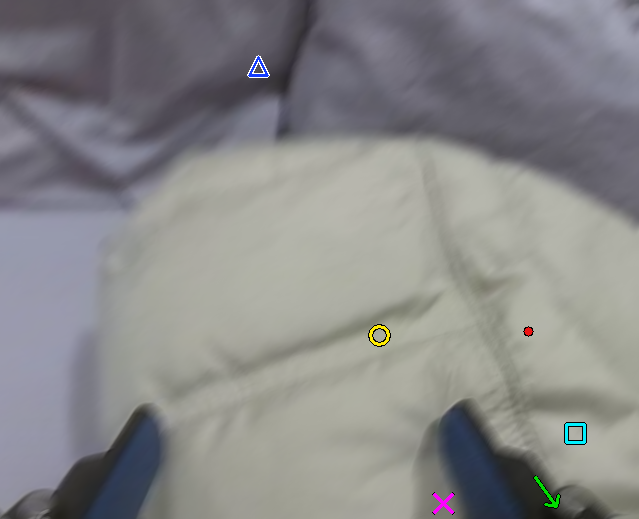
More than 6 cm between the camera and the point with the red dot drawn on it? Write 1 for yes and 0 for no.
1
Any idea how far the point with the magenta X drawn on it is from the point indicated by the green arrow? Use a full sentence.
The 3D distance between the point with the magenta X drawn on it and the point indicated by the green arrow comes to 4.3 cm.
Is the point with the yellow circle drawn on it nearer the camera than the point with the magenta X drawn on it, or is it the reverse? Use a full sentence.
Out of the point with the yellow circle drawn on it and the point with the magenta X drawn on it, closest to the camera is the point with the magenta X drawn on it.
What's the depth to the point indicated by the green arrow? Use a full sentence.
The point indicated by the green arrow has a depth from the camera of 6.6 cm.
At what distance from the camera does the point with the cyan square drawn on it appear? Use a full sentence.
From the lens, the point with the cyan square drawn on it is about 11.2 cm away.
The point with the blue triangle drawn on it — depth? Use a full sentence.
In this image, the depth of the point with the blue triangle drawn on it is roughly 36.1 cm.
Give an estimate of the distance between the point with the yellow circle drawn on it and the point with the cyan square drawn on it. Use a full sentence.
The distance from the point with the yellow circle drawn on it to the point with the cyan square drawn on it is 6.7 cm.
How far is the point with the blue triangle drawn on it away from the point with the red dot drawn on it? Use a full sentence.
The straight-line distance between the point with the blue triangle drawn on it and the point with the red dot drawn on it is 31.9 cm.
